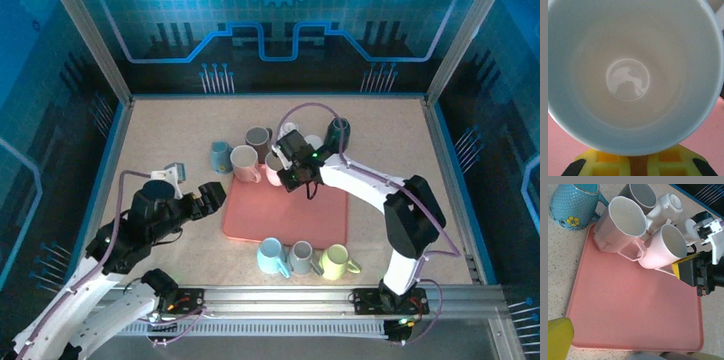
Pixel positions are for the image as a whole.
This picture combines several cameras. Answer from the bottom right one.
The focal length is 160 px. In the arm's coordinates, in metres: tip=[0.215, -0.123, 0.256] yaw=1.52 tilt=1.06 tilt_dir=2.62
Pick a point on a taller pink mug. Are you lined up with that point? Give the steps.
Taller pink mug: pixel (620, 223)
Spot straight below the gripper: (562, 334)
Error right in the picture ~ 0.041 m
Error up in the picture ~ 0.194 m
Picture right, in the arm's axes = (cos(yaw), sin(yaw)) = (cos(1.52), sin(1.52)) = (0.051, 0.999)
Picture up, in the arm's axes = (-sin(yaw), cos(yaw)) = (-0.999, 0.051)
Move = error right * picture right + error up * picture up = 0.041 * (0.051, 0.999) + 0.194 * (-0.999, 0.051) = (-0.192, 0.051) m
Goal = tip + move = (0.215, -0.123) + (-0.192, 0.051) = (0.023, -0.072) m
Distance to move = sqrt((-0.192)**2 + 0.051**2) = 0.199 m
Lined up (within 0.02 m)? 0.199 >= 0.02, so no
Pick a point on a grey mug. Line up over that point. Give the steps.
Grey mug: pixel (641, 192)
Spot straight below the gripper: (562, 334)
Error right in the picture ~ 0.074 m
Error up in the picture ~ 0.282 m
Picture right, in the arm's axes = (cos(yaw), sin(yaw)) = (cos(1.52), sin(1.52)) = (0.051, 0.999)
Picture up, in the arm's axes = (-sin(yaw), cos(yaw)) = (-0.999, 0.051)
Move = error right * picture right + error up * picture up = 0.074 * (0.051, 0.999) + 0.282 * (-0.999, 0.051) = (-0.278, 0.088) m
Goal = tip + move = (0.215, -0.123) + (-0.278, 0.088) = (-0.063, -0.035) m
Distance to move = sqrt((-0.278)**2 + 0.088**2) = 0.292 m
Already lined up (within 0.02 m)? 0.292 >= 0.02, so no
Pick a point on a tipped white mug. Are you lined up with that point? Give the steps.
Tipped white mug: pixel (666, 205)
Spot straight below the gripper: (562, 334)
Error right in the picture ~ 0.154 m
Error up in the picture ~ 0.304 m
Picture right, in the arm's axes = (cos(yaw), sin(yaw)) = (cos(1.52), sin(1.52)) = (0.051, 0.999)
Picture up, in the arm's axes = (-sin(yaw), cos(yaw)) = (-0.999, 0.051)
Move = error right * picture right + error up * picture up = 0.154 * (0.051, 0.999) + 0.304 * (-0.999, 0.051) = (-0.296, 0.169) m
Goal = tip + move = (0.215, -0.123) + (-0.296, 0.169) = (-0.081, 0.046) m
Distance to move = sqrt((-0.296)**2 + 0.169**2) = 0.341 m
Lined up (within 0.02 m)? 0.341 >= 0.02, so no
